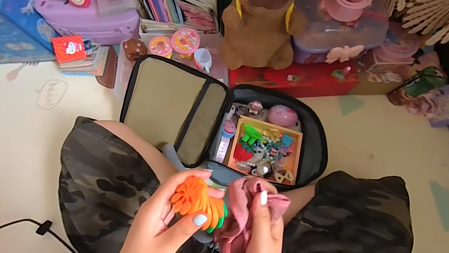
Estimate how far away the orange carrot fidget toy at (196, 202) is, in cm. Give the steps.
Edge pixels: (176, 188), (223, 220)
True size ≈ 6.0 cm
Size in the image = √((223 − 176)² + (220 − 188)²) = 57 px
Focal length ≈ 210 px
Depth = focal length × true size / size in the image = 210 × 6.0 / 57 = 22.1 cm
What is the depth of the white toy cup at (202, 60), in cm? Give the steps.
Edge pixels: (203, 47), (203, 71)
True size ≈ 5.8 cm
Size in the image = 71 − 47 = 24 px
Depth = focal length × true size / size in the image = 210 × 5.8 / 24 = 50.8 cm
